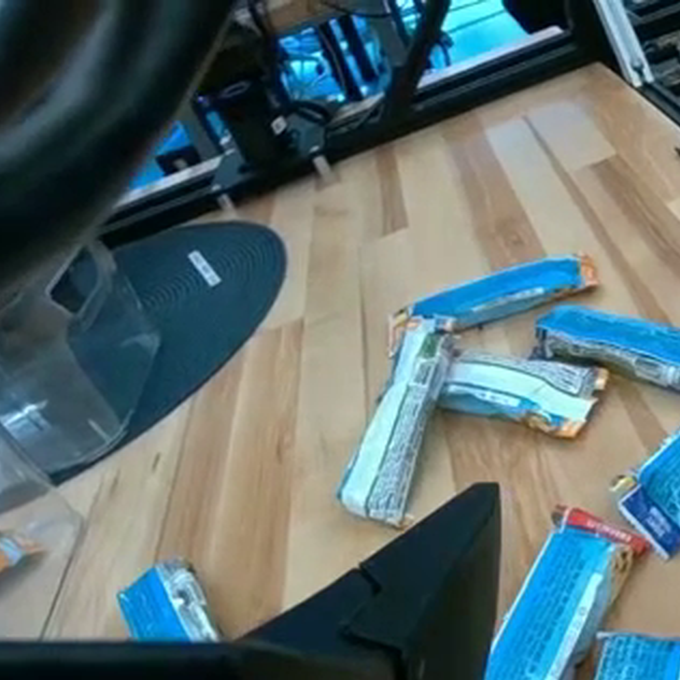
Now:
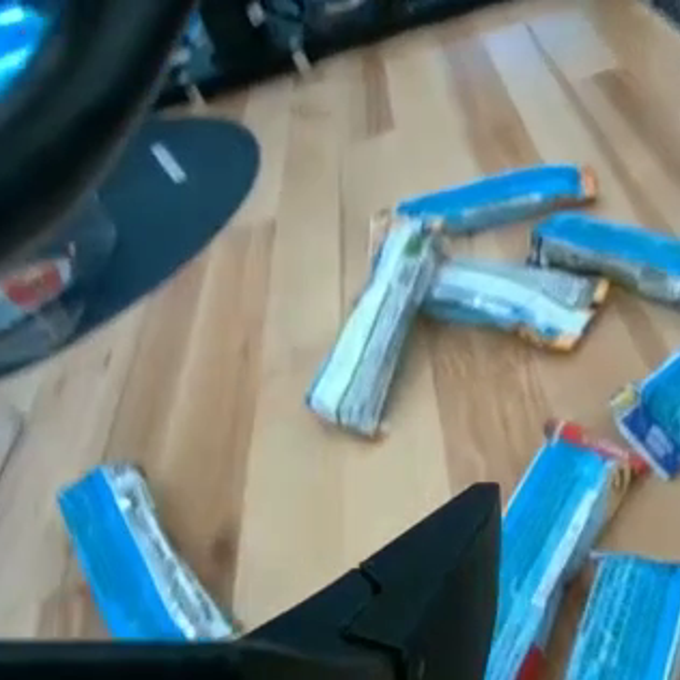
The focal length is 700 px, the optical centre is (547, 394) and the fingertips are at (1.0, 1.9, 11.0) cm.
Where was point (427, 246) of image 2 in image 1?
[441, 342]
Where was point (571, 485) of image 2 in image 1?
[578, 570]
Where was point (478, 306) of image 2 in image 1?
[489, 398]
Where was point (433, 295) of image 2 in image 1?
[448, 389]
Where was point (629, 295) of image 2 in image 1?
[627, 382]
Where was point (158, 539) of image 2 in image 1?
[209, 634]
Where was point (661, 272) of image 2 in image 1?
[655, 359]
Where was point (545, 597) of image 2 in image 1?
[557, 676]
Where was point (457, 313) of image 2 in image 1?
[470, 405]
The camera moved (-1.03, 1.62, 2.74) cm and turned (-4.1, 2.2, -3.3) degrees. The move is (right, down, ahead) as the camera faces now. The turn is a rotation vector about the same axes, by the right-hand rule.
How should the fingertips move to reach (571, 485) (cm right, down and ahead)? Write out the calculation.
Match in image 1: (578, 570)
Lens distortion: small
Corrected for the turn = (578, 570) rotated by (4.1, -2.2, 3.3) degrees = (542, 518)
Shift in y = 518 - 485 = 33 px
Pixels from centre = 518 - 394 = 124 px
Depth = (focal length * move down - pixels from centre * move ahead) / shift = (700 * 1.62 - 124 * 2.74) / 33 = (1134 - 339.76) / 33 = 794.24 / 33 = 24.1 cm
Right of the camera = (x - centre x) * depth / focal length = (571 - 547) * 24.1 / 700 = 0.8 cm
Down from the camera = (y - centre y) * depth / focal length = (485 - 394) * 24.1 / 700 = 3.1 cm
Offset = (right, down, depth) - fingertips = (0.8, 3.1, 24.1) - (1.0, 1.9, 11.0) = (-0.2, 1.2, 13.1) cm
Between the fingers? no
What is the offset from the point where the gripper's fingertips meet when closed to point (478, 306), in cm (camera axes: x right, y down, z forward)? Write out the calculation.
Match in image 1: (489, 398)
Lens distortion: small
Corrected for the turn = (489, 398) rotated by (4.1, -2.2, 3.3) degrees = (463, 344)
Shift in y = 344 - 306 = 38 px
Pixels from centre = 344 - 394 = -50 px
Depth = (focal length * move down - pixels from centre * move ahead) / shift = (700 * 1.62 - (-50) * 2.74) / 38 = (1134 - (-137)) / 38 = 1271 / 38 = 33.4 cm
Right of the camera = (x - centre x) * depth / focal length = (478 - 547) * 33.4 / 700 = -3.3 cm
Down from the camera = (y - centre y) * depth / focal length = (306 - 394) * 33.4 / 700 = -4.2 cm
Offset = (right, down, depth) - fingertips = (-3.3, -4.2, 33.4) - (1.0, 1.9, 11.0) = (-4.3, -6.1, 22.4) cm
Between the fingers? no
